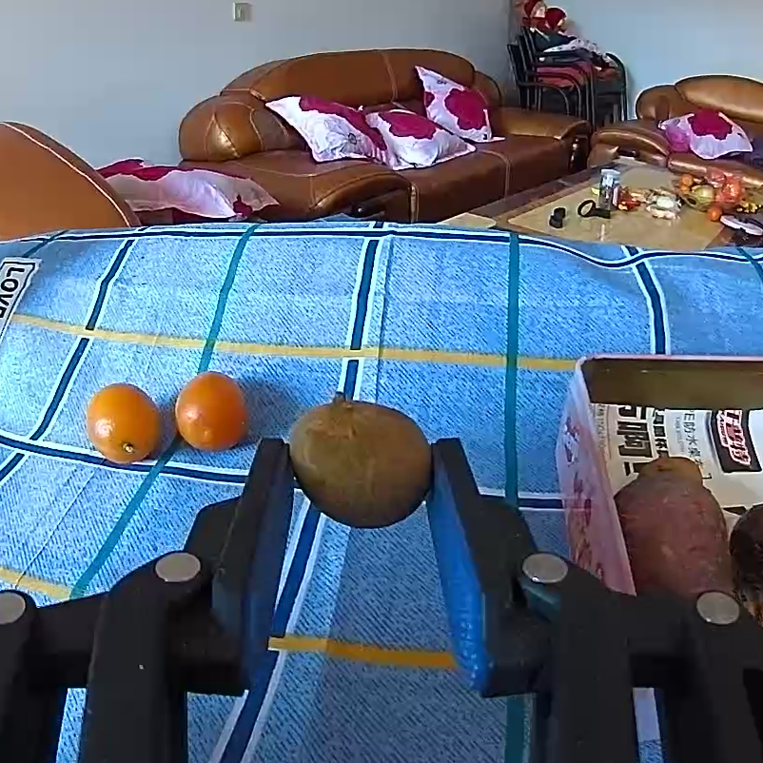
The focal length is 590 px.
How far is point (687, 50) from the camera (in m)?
3.245
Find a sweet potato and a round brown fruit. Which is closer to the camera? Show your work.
Sweet potato: pixel (672, 528), depth ≈ 14.4 cm
Round brown fruit: pixel (360, 459), depth ≈ 10.8 cm
Comparison: 10.8 < 14.4
Closer to the camera: round brown fruit
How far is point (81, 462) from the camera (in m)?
0.252
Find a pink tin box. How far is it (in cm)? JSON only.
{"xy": [579, 476], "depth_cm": 19.6}
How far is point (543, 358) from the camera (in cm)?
27.9
